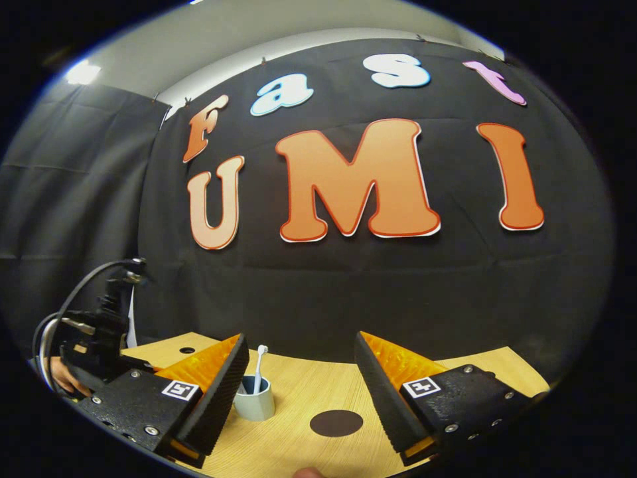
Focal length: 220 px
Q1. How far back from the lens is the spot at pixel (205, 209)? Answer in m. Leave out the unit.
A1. 0.613

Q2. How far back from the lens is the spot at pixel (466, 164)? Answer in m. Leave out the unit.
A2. 0.330

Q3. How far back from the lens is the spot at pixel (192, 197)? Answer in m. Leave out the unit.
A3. 0.650

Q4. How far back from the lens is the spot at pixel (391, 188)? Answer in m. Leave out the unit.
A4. 0.396

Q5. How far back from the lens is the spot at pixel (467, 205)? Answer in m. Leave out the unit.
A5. 0.337

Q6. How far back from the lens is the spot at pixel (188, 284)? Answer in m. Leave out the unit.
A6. 0.640

